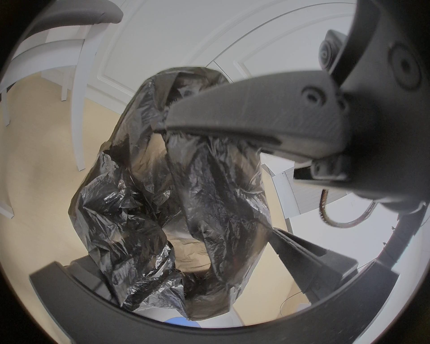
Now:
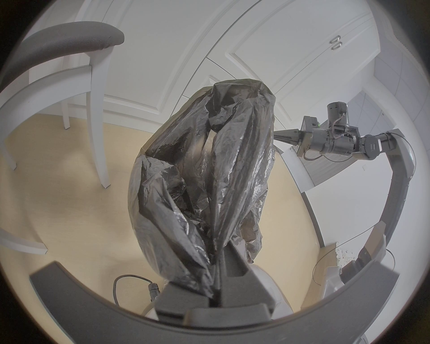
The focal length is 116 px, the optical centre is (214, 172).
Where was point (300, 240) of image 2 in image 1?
[276, 266]
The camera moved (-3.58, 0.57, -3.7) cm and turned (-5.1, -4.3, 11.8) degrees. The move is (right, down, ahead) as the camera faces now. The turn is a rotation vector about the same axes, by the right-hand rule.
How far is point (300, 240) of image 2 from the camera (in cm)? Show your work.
In image 1: (276, 266)
Lens distortion: too large to triangulate
Depth by eye ≈ 99.8 cm
